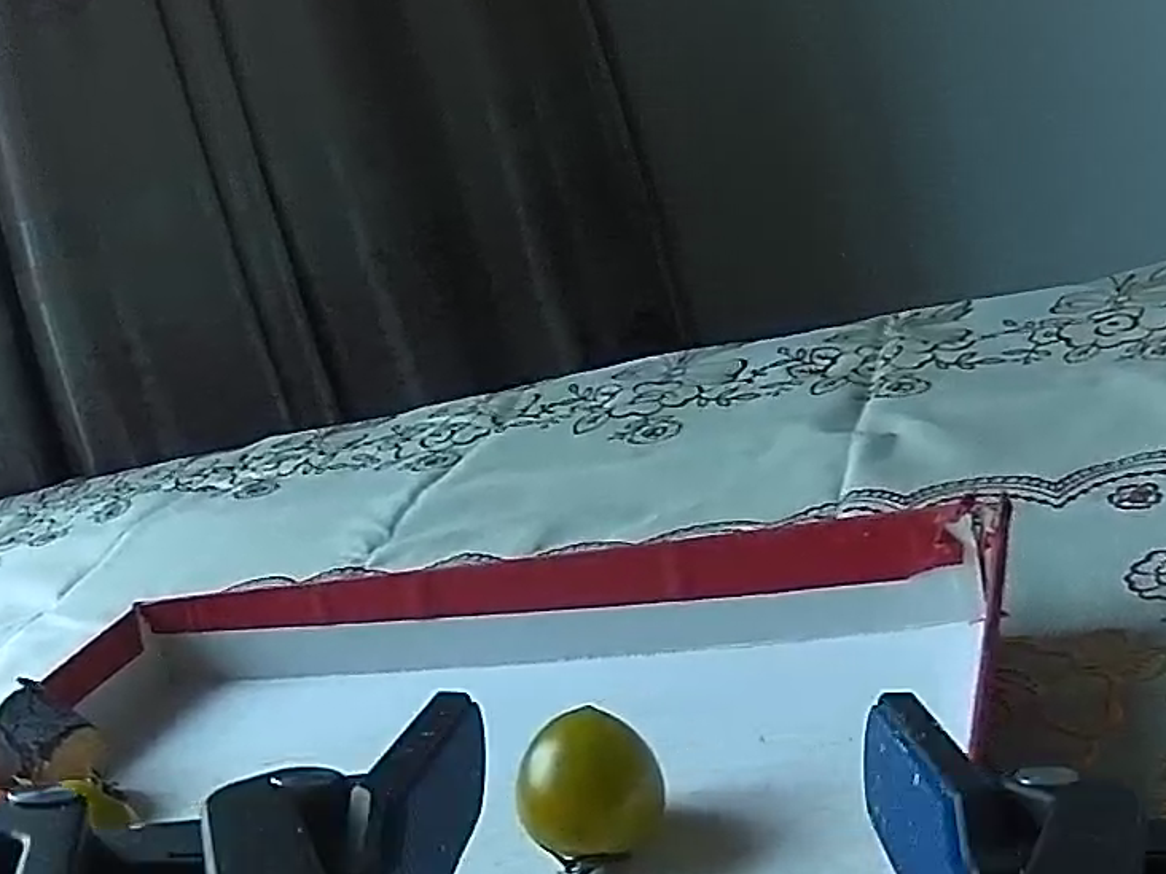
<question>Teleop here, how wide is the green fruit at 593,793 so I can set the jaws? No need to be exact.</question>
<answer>around 3 centimeters</answer>
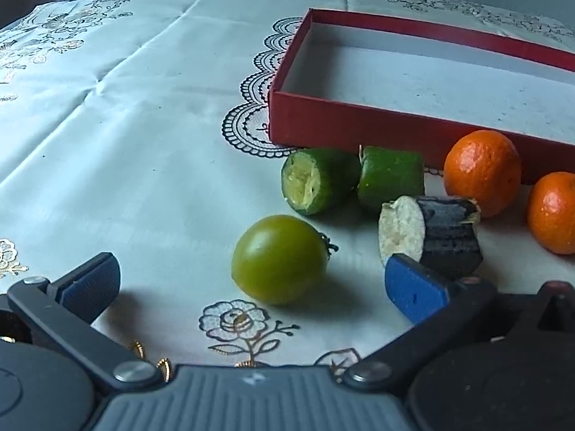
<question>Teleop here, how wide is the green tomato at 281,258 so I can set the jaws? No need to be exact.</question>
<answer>around 3 centimeters</answer>
